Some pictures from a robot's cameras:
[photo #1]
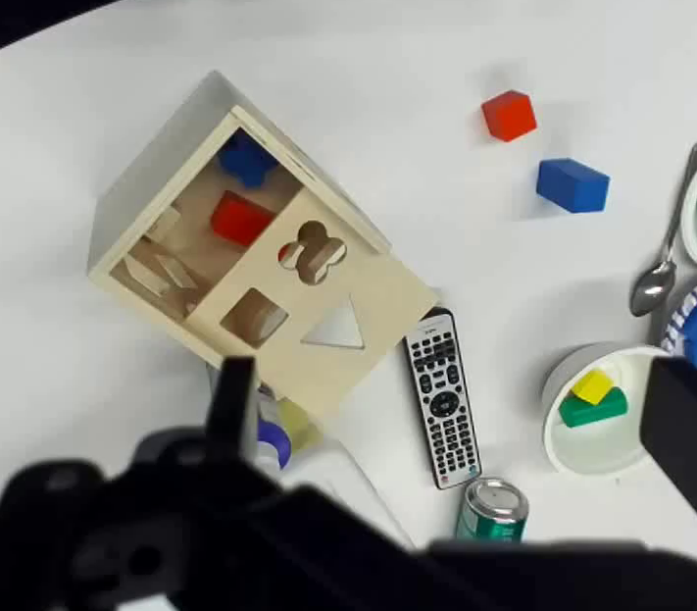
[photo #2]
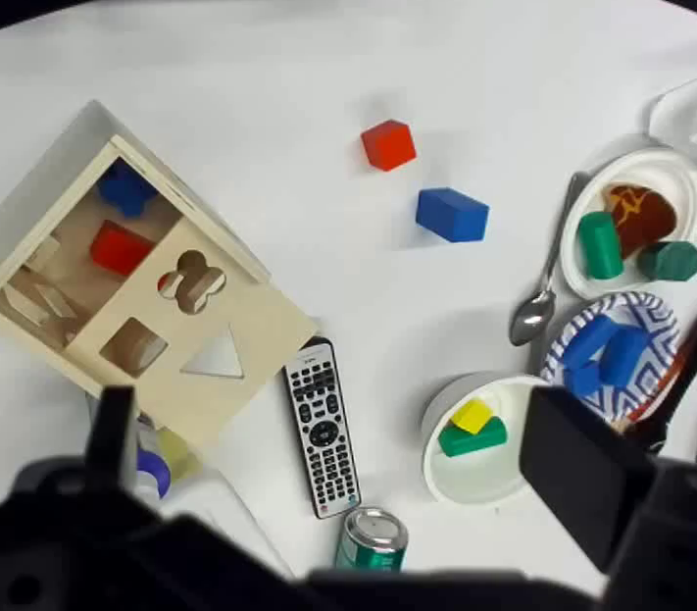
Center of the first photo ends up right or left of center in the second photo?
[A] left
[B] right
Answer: [A]
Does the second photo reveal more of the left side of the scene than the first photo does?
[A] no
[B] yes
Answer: [A]
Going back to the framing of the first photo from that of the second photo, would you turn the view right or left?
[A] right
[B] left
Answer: [B]
